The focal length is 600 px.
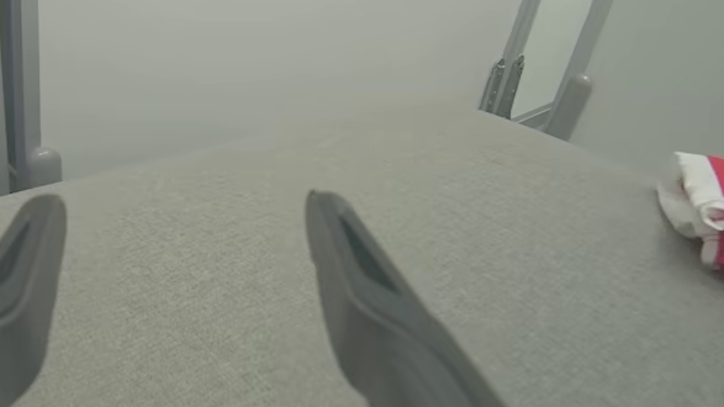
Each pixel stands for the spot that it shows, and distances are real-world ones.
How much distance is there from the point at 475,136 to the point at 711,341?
243 mm

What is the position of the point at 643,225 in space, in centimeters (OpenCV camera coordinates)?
(17.9, 1.3, 45.8)

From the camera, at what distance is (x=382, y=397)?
0.08 meters

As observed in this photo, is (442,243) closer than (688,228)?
Yes

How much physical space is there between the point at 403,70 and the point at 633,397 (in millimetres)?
835

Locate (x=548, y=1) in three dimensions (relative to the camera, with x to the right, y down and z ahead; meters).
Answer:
(0.344, -0.385, 1.255)

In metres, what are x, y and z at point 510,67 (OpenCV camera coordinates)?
(0.284, -0.273, 1.306)

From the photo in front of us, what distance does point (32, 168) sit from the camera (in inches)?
24.29

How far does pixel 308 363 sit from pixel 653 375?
0.16 meters

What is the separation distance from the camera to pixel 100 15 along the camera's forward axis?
595 millimetres

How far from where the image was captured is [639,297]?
37.2 cm

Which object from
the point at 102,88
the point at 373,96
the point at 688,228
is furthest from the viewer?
the point at 373,96

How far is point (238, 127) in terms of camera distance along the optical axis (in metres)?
0.83

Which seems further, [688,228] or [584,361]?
[688,228]

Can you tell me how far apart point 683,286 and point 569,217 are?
2.91 inches

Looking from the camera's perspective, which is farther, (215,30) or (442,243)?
(215,30)

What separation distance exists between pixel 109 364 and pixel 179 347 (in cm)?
3.1

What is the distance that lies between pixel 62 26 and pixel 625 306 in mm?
538

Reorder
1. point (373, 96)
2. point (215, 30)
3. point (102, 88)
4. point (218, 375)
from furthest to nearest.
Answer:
point (373, 96) > point (215, 30) > point (102, 88) > point (218, 375)

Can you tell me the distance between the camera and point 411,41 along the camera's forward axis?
1.05 m

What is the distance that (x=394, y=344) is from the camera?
0.08 meters

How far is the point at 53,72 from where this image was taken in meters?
0.59

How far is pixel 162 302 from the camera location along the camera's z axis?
27.0 cm
